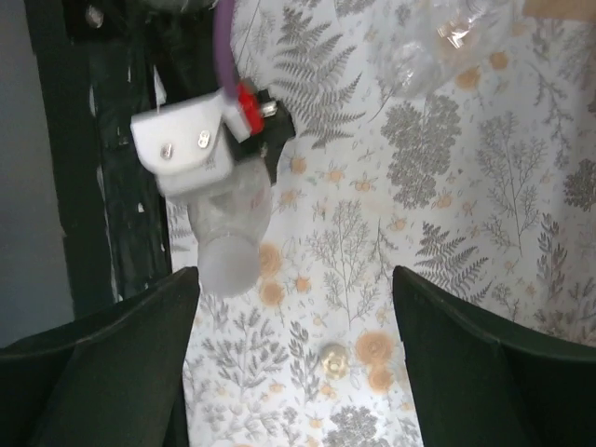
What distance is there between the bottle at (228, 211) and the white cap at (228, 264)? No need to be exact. approximately 4 centimeters
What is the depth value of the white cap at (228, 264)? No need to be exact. approximately 19 centimeters
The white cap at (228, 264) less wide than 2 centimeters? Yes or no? no
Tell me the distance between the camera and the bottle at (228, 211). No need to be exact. approximately 21 centimeters
